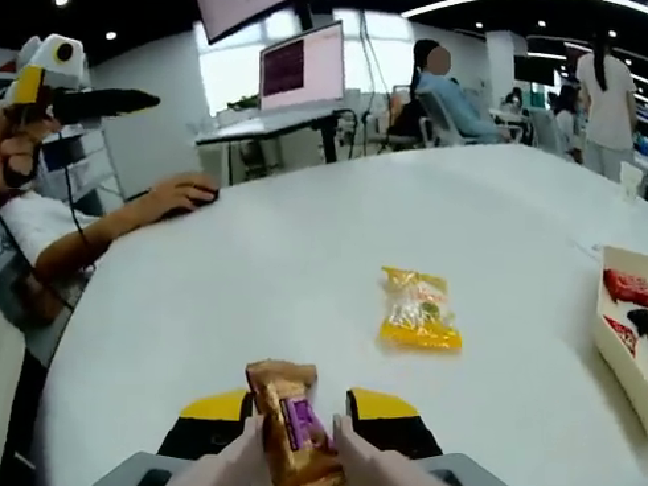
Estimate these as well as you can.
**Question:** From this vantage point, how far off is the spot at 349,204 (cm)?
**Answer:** Close to 36.9 centimeters.

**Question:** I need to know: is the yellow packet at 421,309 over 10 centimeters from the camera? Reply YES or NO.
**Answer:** YES

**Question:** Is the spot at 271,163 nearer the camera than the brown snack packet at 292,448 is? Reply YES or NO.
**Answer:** NO

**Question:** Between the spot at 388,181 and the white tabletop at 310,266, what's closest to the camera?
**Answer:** The white tabletop at 310,266 is in front.

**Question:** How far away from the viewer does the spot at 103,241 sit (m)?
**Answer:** Maybe 0.369 meters.

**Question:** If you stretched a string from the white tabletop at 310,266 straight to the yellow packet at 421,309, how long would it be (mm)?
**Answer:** approx 114 millimeters

